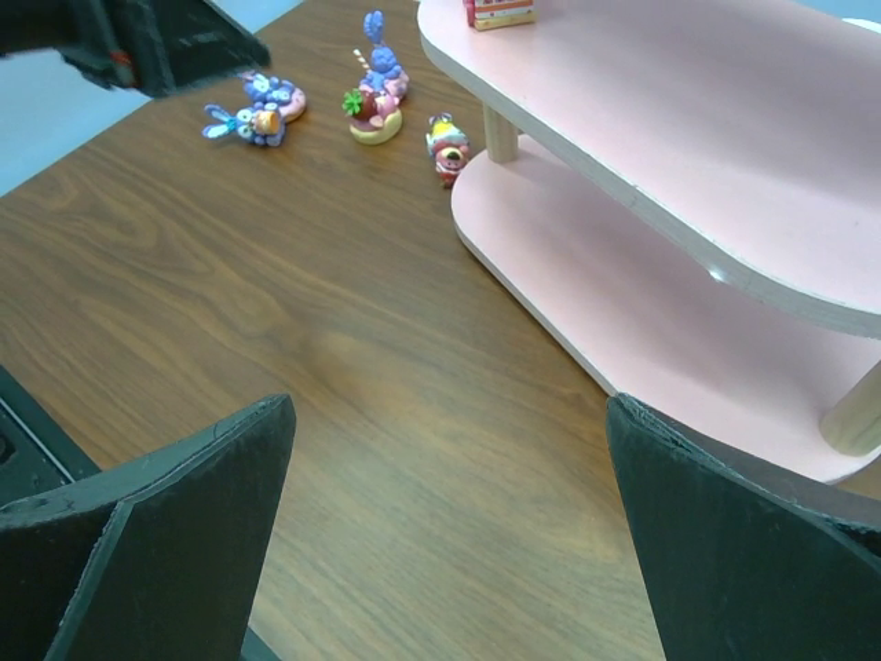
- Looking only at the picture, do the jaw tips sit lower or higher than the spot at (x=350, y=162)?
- Lower.
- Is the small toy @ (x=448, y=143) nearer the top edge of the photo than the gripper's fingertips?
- Yes.
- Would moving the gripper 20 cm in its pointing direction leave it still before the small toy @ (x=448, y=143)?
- Yes.
